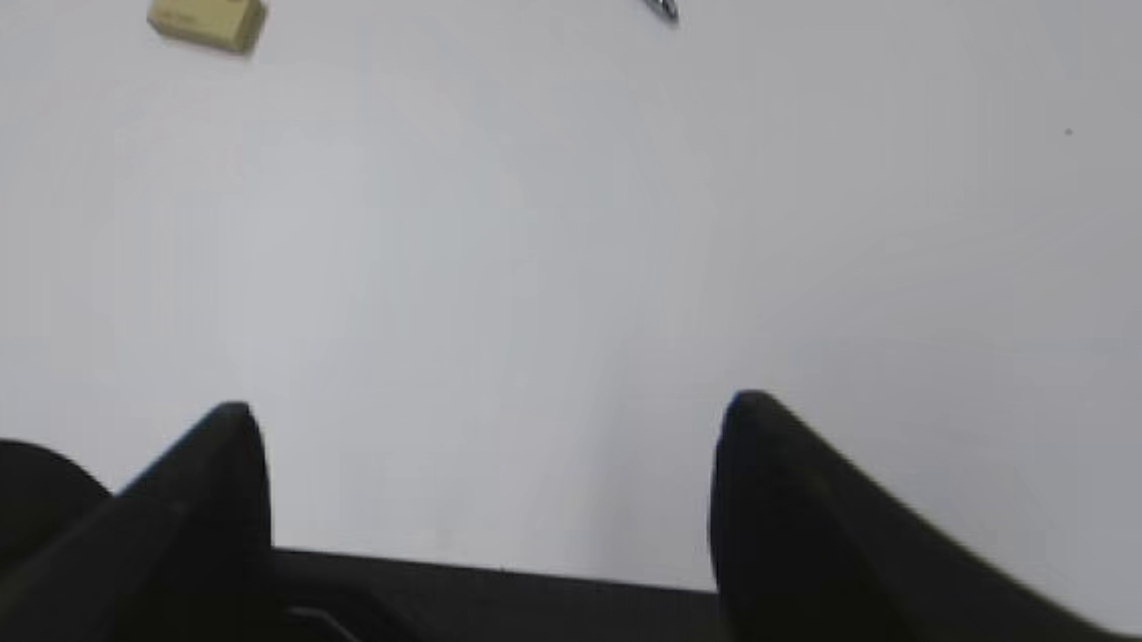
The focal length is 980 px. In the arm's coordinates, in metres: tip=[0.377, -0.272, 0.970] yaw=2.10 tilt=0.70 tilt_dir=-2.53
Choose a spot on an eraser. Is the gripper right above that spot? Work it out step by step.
Eraser: at (199, 9)
Spot straight below the gripper: (521, 510)
Error right in the image: about -0.106 m
Error up in the image: about 0.165 m
Image right, in the arm's axes = (cos(yaw), sin(yaw)) = (cos(2.10), sin(2.10)) = (-0.505, 0.863)
Image up, in the arm's axes = (-sin(yaw), cos(yaw)) = (-0.863, -0.505)
Move = error right * image right + error up * image up = -0.106 * (-0.505, 0.863) + 0.165 * (-0.863, -0.505) = (-0.089, -0.175) m
Goal = tip + move = (0.377, -0.272) + (-0.089, -0.175) = (0.288, -0.447) m
Distance to move = sqrt((-0.089)^2 + (-0.175)^2) = 0.196 m
Lined up (within 0.02 m)? 0.196 >= 0.02, so no
